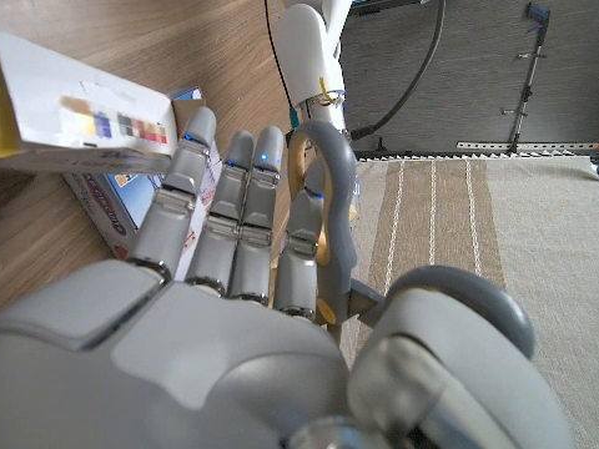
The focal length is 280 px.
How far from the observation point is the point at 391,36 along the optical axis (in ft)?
5.516

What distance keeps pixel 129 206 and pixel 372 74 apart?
189.5 cm

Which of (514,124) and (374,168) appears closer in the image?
(374,168)

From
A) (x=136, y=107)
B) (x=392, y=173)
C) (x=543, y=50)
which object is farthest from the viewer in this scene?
(x=543, y=50)

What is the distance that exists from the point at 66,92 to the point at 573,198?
3.614 ft

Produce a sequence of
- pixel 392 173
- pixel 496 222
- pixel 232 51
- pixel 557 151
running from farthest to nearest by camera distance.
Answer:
1. pixel 557 151
2. pixel 392 173
3. pixel 496 222
4. pixel 232 51

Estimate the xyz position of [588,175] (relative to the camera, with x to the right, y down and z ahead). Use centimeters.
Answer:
(84.9, -13.3, 83.9)

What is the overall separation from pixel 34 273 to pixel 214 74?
1.202 feet

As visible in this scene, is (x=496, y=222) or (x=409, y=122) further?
(x=409, y=122)

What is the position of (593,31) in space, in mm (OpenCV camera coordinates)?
(1445, -875, 1426)

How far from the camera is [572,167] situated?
2.865 feet

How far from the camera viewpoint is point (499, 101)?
5.576 ft

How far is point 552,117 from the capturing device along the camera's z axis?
5.478 ft

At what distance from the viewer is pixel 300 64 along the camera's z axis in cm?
37.7

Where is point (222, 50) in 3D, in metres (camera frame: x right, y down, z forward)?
(-0.134, -0.278, 0.487)

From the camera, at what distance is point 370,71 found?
1821 mm

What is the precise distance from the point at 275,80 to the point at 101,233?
1.716 ft

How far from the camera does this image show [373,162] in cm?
114.5

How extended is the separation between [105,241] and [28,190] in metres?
0.084

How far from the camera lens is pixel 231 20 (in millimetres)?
506

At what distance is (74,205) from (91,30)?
0.554 feet

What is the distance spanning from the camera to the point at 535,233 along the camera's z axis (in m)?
0.749
